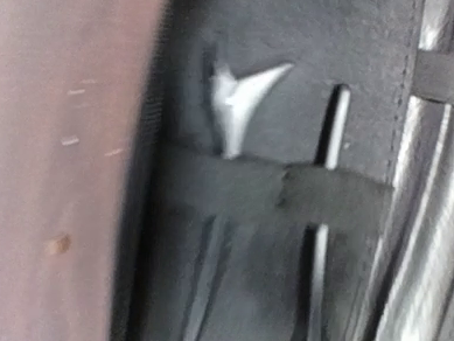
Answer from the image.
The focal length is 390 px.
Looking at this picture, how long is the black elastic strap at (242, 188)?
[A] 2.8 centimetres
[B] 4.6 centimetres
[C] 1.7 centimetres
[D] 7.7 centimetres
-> [D] 7.7 centimetres
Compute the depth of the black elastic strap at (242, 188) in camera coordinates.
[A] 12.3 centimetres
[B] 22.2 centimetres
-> [A] 12.3 centimetres
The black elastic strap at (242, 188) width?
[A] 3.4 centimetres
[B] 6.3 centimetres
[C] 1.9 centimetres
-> [C] 1.9 centimetres
